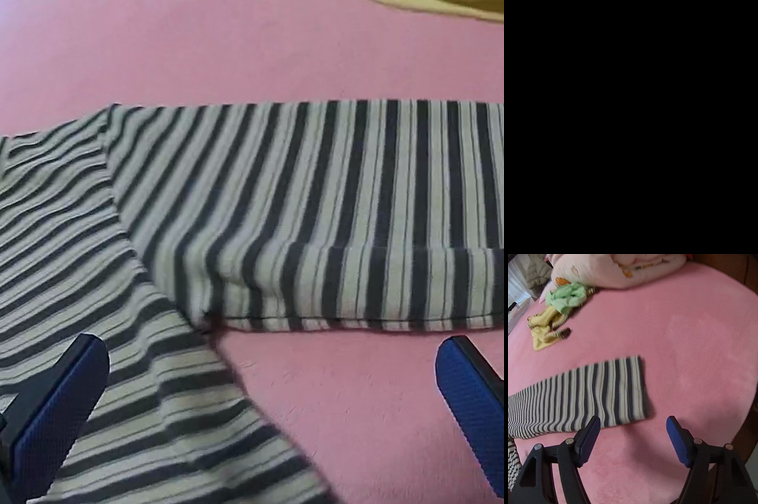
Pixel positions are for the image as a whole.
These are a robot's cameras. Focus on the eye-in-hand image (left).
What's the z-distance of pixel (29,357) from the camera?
19.8 cm

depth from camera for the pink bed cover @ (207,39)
31.3 cm

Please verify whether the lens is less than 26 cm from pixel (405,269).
yep

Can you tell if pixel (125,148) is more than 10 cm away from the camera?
yep

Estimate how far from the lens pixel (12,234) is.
25.4 cm

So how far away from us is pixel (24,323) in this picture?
21.1 cm

